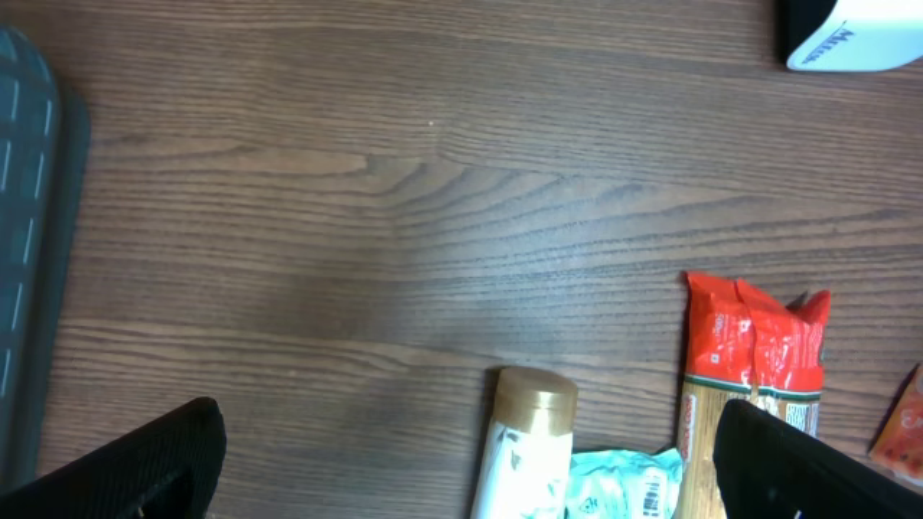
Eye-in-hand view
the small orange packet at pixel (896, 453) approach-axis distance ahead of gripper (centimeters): 15
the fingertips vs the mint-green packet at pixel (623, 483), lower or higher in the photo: higher
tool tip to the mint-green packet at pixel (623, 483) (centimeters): 23
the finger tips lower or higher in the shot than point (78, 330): lower
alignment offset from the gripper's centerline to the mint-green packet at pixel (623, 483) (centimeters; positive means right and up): (10, -17)
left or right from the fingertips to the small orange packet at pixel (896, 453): right
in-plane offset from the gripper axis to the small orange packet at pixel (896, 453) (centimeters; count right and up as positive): (29, -18)
